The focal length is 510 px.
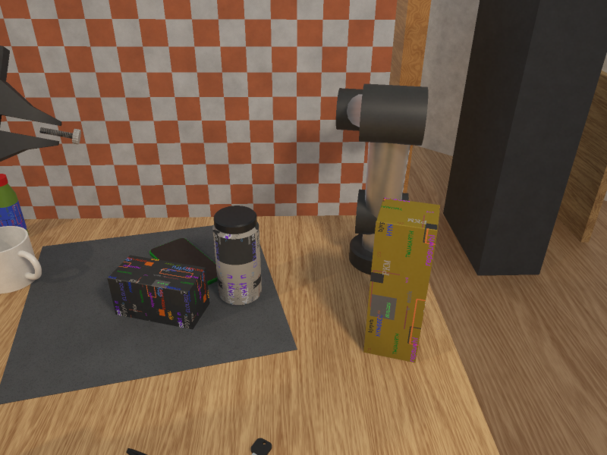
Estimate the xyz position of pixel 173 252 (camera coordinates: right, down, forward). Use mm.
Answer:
(-235, 46, 929)

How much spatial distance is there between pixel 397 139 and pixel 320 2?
0.598 m

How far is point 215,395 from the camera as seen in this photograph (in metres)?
0.664

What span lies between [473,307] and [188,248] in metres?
1.328

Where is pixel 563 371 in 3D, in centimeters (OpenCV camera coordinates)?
(83.9, 46.4, 165.9)

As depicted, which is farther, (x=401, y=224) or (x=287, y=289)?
(x=287, y=289)

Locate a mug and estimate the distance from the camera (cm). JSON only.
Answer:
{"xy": [17, 259], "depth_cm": 82.6}

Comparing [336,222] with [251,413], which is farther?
[336,222]

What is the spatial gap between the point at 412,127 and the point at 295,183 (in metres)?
0.718

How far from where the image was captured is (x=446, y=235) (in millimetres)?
2367

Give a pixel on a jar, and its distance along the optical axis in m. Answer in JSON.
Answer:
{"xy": [237, 255], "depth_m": 0.761}

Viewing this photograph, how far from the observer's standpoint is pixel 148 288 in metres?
0.748

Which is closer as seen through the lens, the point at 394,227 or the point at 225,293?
the point at 394,227

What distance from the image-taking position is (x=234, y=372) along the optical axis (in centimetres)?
69.8

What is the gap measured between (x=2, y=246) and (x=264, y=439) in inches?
23.22

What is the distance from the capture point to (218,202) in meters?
1.376

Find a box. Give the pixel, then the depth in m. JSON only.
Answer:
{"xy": [400, 277], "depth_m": 0.651}

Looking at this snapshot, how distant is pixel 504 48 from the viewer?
181.1 cm

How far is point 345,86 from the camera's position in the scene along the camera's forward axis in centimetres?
122.8

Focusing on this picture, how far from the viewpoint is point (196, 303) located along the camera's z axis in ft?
2.522
